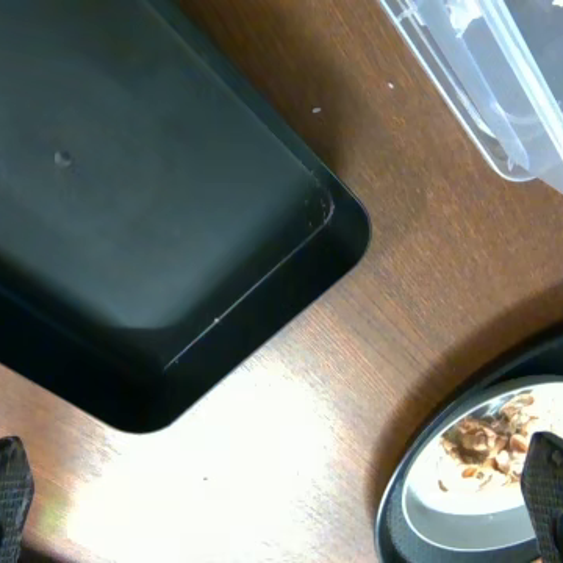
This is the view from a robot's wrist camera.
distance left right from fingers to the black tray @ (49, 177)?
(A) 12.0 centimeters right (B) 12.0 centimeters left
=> B
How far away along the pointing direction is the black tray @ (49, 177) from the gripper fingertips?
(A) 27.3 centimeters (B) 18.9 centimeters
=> B
